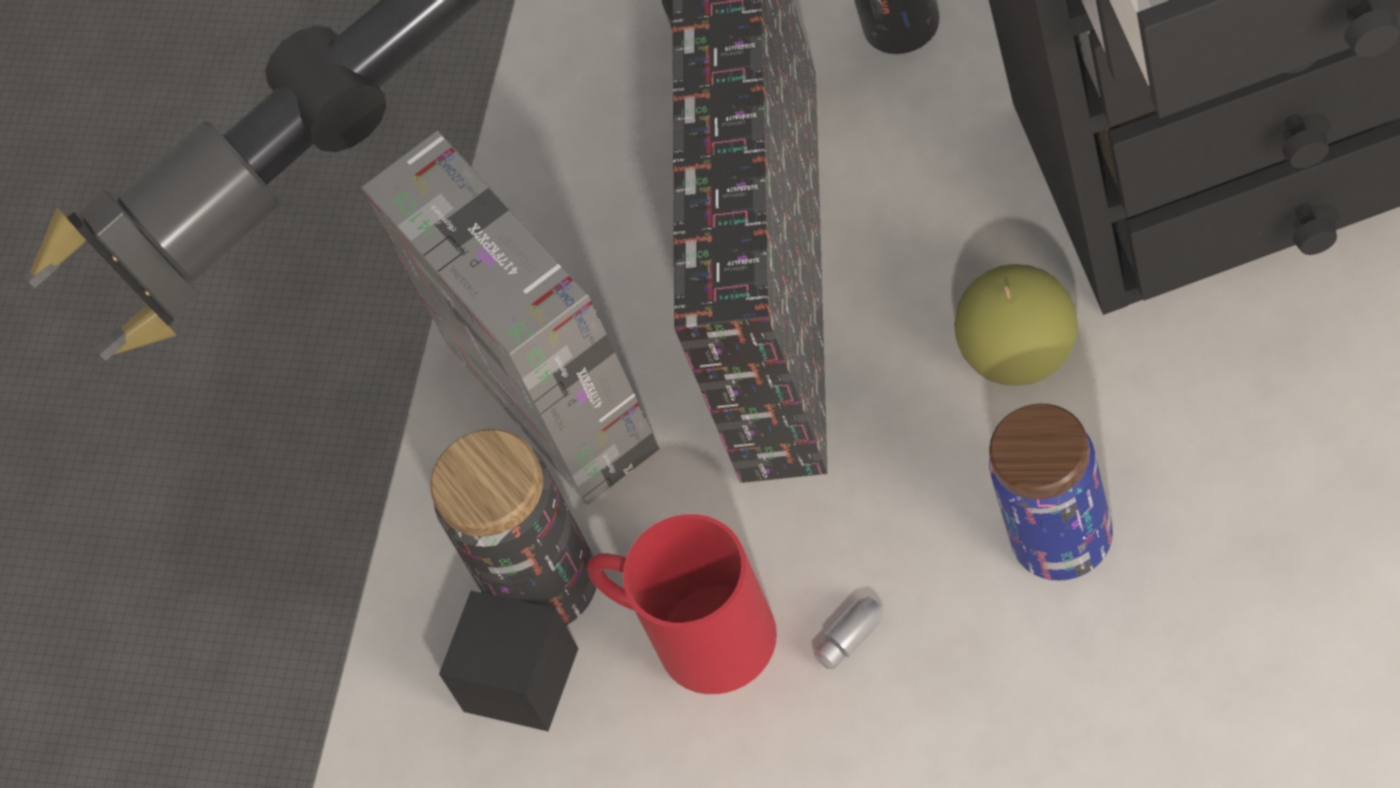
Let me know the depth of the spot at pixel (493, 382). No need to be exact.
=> 2.3 m
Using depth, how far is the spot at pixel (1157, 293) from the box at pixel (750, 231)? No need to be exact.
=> 0.3 m
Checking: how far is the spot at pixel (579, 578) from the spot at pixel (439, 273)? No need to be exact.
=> 0.2 m
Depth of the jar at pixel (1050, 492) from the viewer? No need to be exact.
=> 2.1 m
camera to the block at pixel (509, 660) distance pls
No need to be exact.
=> 2.1 m
